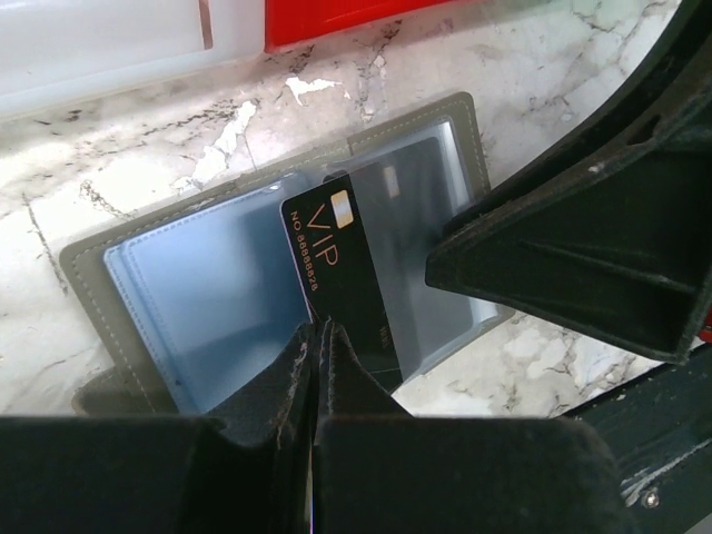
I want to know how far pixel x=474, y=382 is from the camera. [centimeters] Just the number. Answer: 22.6
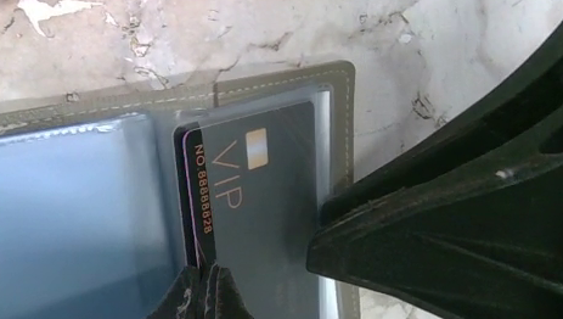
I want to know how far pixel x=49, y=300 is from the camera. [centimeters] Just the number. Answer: 12.8
